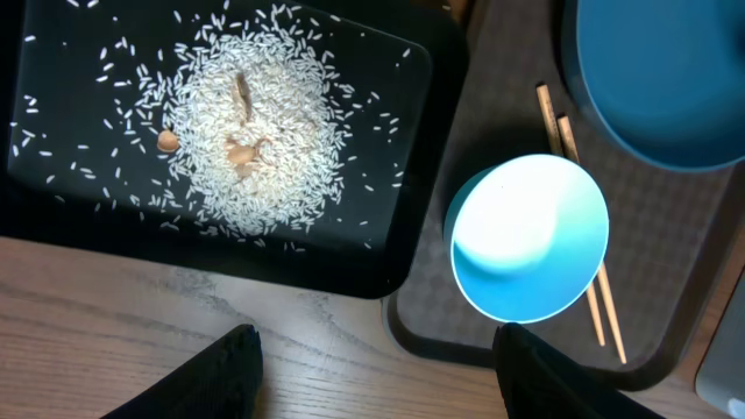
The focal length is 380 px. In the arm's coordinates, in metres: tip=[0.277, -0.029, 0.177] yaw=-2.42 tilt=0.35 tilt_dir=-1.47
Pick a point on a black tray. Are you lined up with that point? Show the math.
Black tray: at (340, 268)
Spot straight below the gripper: (320, 212)
Offset right in the image: about 0.014 m
Offset up in the image: about -0.042 m
Image right, in the arm's axes = (cos(yaw), sin(yaw)) = (cos(-2.42), sin(-2.42)) = (-0.751, -0.661)
Image up, in the arm's axes = (-sin(yaw), cos(yaw)) = (0.661, -0.751)
Move = offset right * image right + offset up * image up = 0.014 * (-0.751, -0.661) + (-0.042) * (0.661, -0.751) = (-0.038, 0.022) m
Target = tip + move = (0.277, -0.029) + (-0.038, 0.022) = (0.239, -0.007) m
Length of the move = sqrt((-0.038)^2 + 0.022^2) = 0.044 m
Lined up (within 0.02 m)? 0.044 >= 0.02, so no
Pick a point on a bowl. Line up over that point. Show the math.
Bowl: at (526, 219)
Spot straight below the gripper: (320, 212)
Offset right in the image: about 0.163 m
Offset up in the image: about -0.009 m
Image right, in the arm's axes = (cos(yaw), sin(yaw)) = (cos(-2.42), sin(-2.42)) = (-0.751, -0.661)
Image up, in the arm's axes = (-sin(yaw), cos(yaw)) = (0.661, -0.751)
Move = offset right * image right + offset up * image up = 0.163 * (-0.751, -0.661) + (-0.009) * (0.661, -0.751) = (-0.128, -0.101) m
Target = tip + move = (0.277, -0.029) + (-0.128, -0.101) = (0.149, -0.130) m
Length of the move = sqrt((-0.128)^2 + (-0.101)^2) = 0.163 m
Lined up before the move (within 0.02 m)? 0.163 >= 0.02, so no
